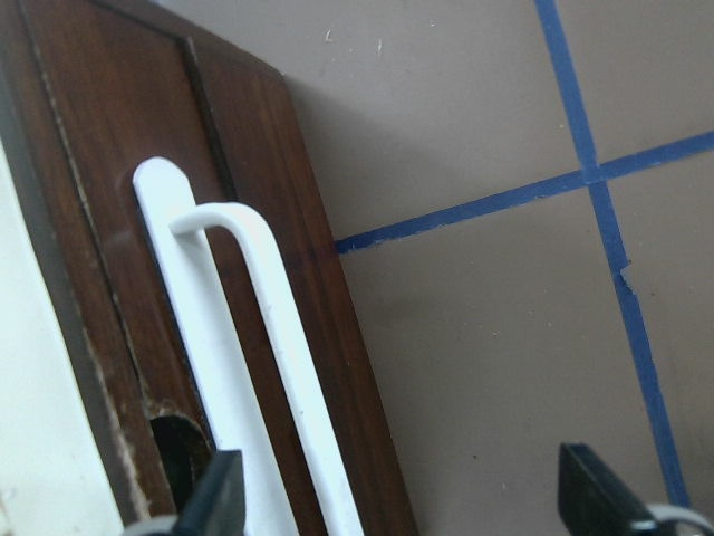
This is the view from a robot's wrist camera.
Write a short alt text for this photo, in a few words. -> White handle on dark wood above a taped floor
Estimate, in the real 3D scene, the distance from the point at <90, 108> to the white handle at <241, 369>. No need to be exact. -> 101 mm
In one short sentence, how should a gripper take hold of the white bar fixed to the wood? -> Close the fingers around the raised bar, keeping clear of the flat plate behind it.
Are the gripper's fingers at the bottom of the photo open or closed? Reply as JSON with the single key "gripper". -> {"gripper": "open"}
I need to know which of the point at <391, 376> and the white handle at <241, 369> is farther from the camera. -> the point at <391, 376>
